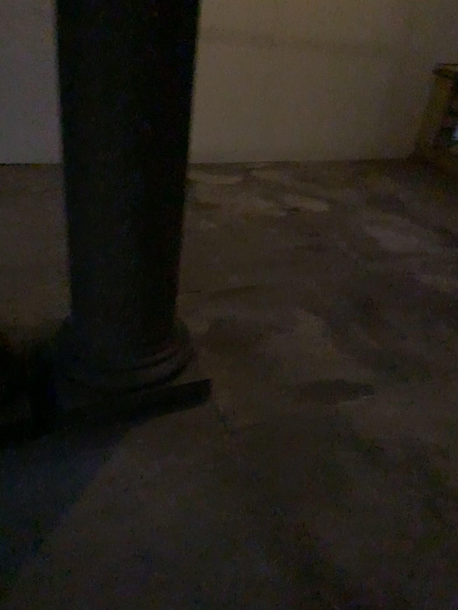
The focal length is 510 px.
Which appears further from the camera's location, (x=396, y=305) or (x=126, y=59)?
(x=396, y=305)

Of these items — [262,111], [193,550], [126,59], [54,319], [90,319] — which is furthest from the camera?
[262,111]

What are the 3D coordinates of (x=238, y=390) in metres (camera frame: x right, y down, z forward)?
(0.04, 0.39, 2.13)

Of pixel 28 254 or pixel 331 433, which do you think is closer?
pixel 331 433

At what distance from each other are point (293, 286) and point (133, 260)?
1459 millimetres

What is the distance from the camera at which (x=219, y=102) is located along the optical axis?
4496 millimetres

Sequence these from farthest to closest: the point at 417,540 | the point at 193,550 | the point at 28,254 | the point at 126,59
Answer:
the point at 28,254 > the point at 417,540 > the point at 193,550 > the point at 126,59

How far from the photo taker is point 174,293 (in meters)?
2.10

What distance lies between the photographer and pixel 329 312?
2787mm

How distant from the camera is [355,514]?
169cm

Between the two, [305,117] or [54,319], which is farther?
[305,117]

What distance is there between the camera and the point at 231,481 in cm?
176

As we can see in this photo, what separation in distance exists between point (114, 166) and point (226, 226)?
208 centimetres

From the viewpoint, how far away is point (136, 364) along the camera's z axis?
191 cm

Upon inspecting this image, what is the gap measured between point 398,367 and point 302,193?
234 cm

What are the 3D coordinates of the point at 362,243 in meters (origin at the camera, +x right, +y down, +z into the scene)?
(0.97, -0.40, 3.66)

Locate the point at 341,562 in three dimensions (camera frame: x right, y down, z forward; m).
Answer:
(0.35, 0.81, 1.54)

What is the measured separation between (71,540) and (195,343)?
1069 millimetres

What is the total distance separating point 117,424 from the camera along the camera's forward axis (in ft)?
6.29

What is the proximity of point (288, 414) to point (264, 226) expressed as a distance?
190 centimetres

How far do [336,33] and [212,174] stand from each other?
1.78 meters

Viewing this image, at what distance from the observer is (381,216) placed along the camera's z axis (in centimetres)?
416

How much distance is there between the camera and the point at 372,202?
442cm
